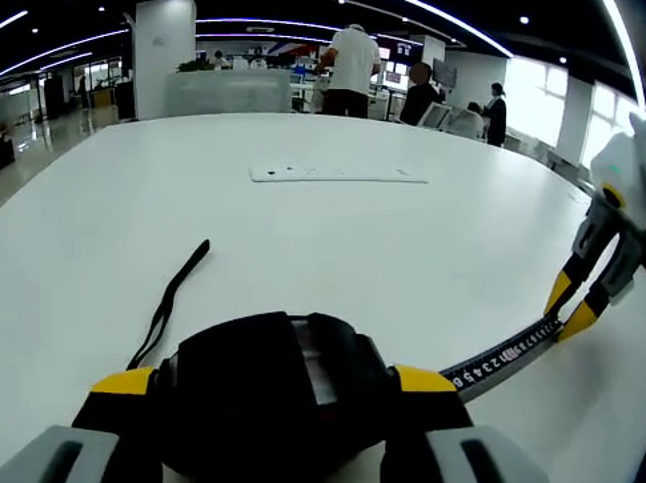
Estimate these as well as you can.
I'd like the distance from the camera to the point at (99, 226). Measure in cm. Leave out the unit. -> 23.2
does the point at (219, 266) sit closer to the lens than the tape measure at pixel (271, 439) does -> No
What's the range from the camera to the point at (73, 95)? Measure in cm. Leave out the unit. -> 339.0
